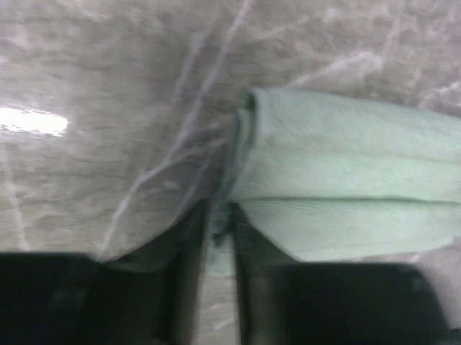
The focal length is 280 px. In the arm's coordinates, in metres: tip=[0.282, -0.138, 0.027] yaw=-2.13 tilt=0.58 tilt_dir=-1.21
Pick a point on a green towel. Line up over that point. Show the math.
Green towel: at (340, 177)
Where the gripper would land: (207, 192)
Error right in the image ≈ 0.082 m
Error up in the image ≈ 0.003 m
Image right, in the arm's axes = (cos(yaw), sin(yaw)) = (cos(-2.13), sin(-2.13)) = (-0.531, -0.848)
Image up, in the arm's axes = (-sin(yaw), cos(yaw)) = (0.848, -0.531)
Move = error right · image right + error up · image up = 0.082 · (-0.531, -0.848) + 0.003 · (0.848, -0.531) = (-0.041, -0.071) m
Goal = tip + move = (0.282, -0.138) + (-0.041, -0.071) = (0.241, -0.209) m
Length of the move = √((-0.041)² + (-0.071)²) = 0.082 m
Lined up before the move (within 0.02 m)? 0.082 ≥ 0.02, so no
